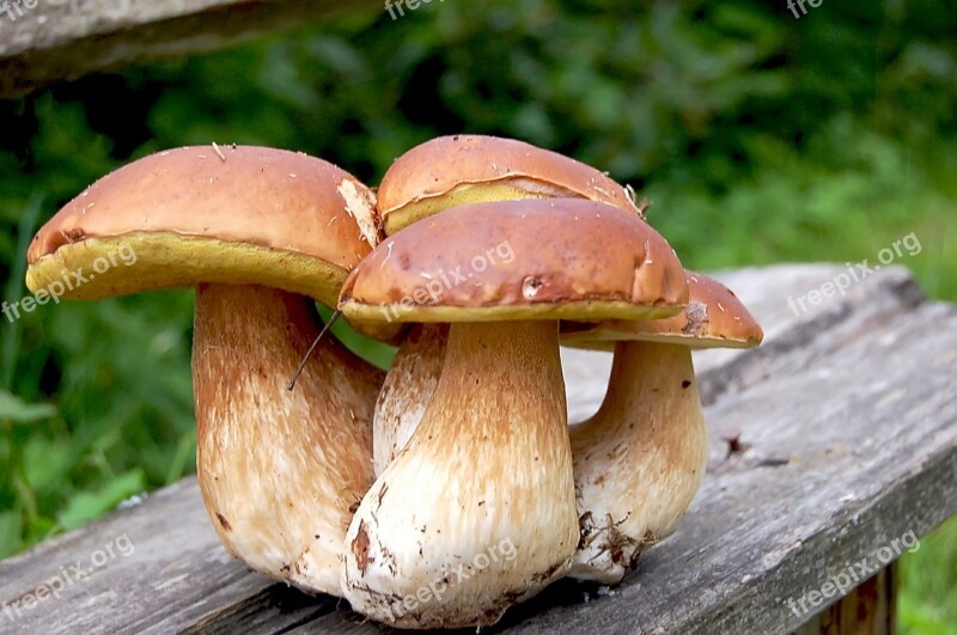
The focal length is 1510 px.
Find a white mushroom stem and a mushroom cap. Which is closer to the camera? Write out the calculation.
White mushroom stem: pixel (279, 433), depth ~ 51.9 cm
Mushroom cap: pixel (211, 225), depth ~ 45.7 cm
Depths: 45.7 < 51.9
Closer to the camera: mushroom cap
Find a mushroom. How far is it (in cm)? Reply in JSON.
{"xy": [245, 333], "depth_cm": 52.7}
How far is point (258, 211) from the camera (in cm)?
46.5
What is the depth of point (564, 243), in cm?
43.7
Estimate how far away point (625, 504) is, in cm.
52.4
